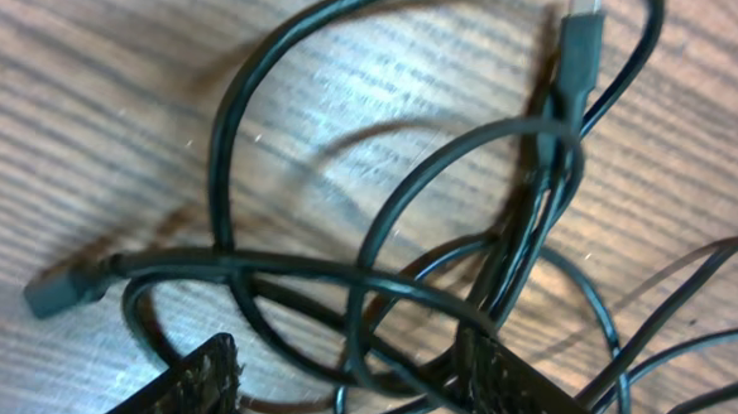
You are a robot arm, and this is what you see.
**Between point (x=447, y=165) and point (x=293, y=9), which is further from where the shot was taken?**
Point (x=447, y=165)

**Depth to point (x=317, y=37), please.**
121 millimeters

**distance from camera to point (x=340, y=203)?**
133 millimeters

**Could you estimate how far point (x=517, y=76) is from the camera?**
142 millimeters

